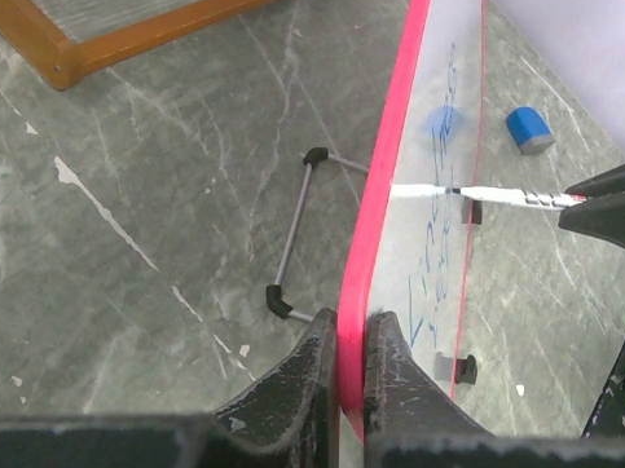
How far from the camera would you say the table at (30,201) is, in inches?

14.5 in

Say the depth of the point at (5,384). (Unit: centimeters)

31.7 cm

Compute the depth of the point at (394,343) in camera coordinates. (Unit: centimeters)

11.2 cm

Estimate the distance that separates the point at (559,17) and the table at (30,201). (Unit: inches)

27.4 in

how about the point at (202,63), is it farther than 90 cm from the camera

no

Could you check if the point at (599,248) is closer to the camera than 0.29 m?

no

